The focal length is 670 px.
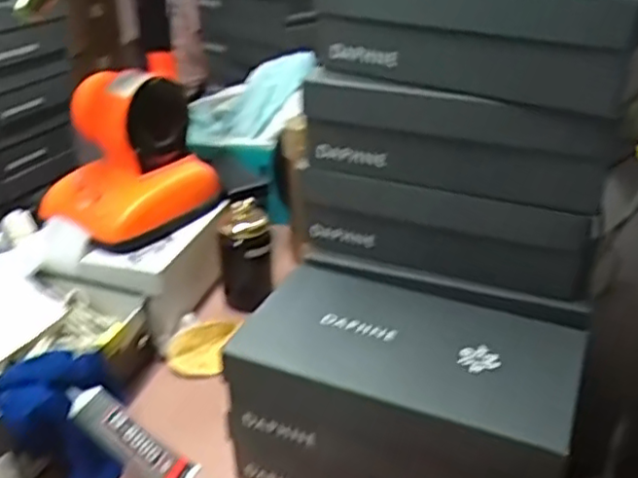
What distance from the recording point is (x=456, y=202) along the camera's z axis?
0.652m

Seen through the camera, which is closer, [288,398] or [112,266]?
[288,398]

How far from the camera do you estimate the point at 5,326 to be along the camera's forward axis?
32.48 inches

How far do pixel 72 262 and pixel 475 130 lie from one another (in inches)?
21.66

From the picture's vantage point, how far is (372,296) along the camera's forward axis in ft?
2.176

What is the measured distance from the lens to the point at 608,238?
39.18 inches

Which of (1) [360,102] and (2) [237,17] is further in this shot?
(2) [237,17]

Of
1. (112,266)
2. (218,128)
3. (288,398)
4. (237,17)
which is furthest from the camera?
(237,17)

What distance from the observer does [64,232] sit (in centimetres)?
88.9

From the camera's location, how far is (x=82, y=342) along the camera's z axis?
2.715 ft

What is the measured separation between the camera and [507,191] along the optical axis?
62.5 cm

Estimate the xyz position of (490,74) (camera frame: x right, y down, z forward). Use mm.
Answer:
(161, -154, 625)

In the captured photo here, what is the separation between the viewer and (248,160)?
1.149 m

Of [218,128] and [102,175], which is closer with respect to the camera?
[102,175]

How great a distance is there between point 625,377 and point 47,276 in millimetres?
1023

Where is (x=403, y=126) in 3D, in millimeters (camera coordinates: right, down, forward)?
(80, -107, 634)

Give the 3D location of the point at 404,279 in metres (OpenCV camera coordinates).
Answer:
(0.088, 0.042, 0.690)

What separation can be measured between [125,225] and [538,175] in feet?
1.888

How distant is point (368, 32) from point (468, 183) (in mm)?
174

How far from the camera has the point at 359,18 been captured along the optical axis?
642 millimetres

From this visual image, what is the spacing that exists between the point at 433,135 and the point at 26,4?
19.03 inches

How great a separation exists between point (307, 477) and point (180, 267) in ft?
1.178

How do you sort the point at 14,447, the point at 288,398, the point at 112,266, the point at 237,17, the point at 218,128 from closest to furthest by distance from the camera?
the point at 288,398 < the point at 14,447 < the point at 112,266 < the point at 218,128 < the point at 237,17
